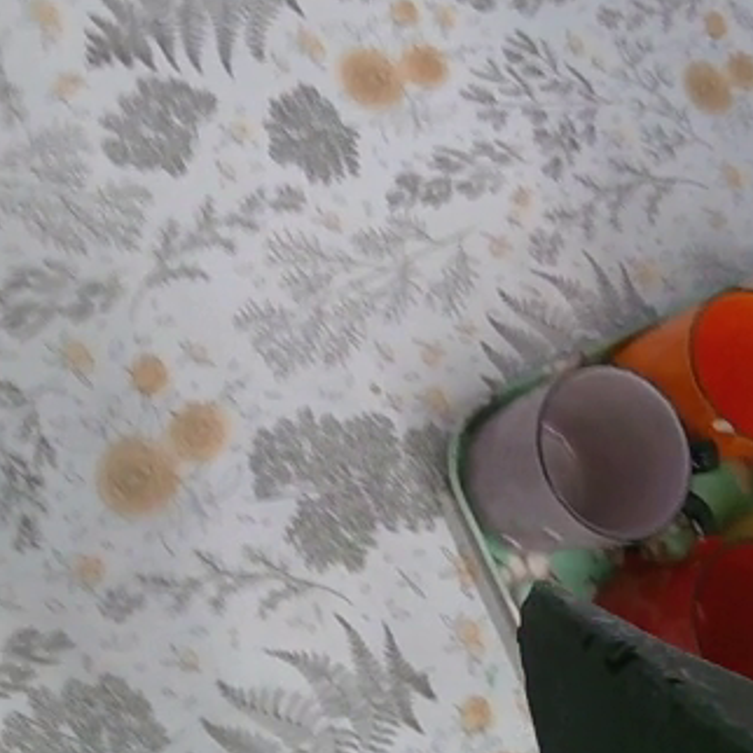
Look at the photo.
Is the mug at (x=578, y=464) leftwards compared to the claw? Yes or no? No.
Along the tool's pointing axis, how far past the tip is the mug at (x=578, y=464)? 26.3 cm ahead.
